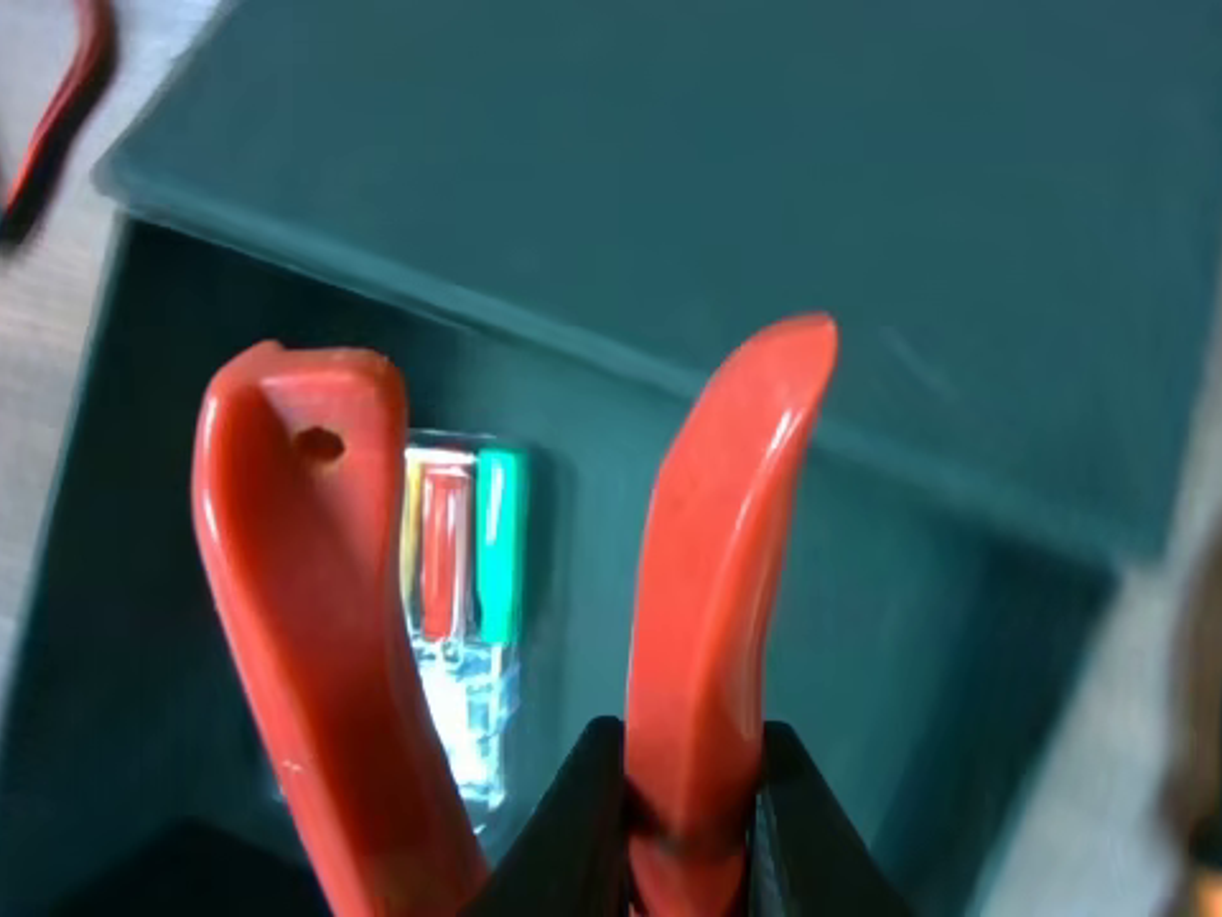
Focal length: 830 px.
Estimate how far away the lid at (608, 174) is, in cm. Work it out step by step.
Actual size ≈ 19.6 cm
Edges: (162, 94), (1214, 284)
Apparent size = √((1214 - 162)² + (284 - 94)²) = 1069 px
Distance from the camera = focal length · actual size / apparent size = 830 · 19.6 / 1069 = 15.2 cm
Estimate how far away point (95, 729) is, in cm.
18.9
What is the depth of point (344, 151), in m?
0.149
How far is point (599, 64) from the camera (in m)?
0.163
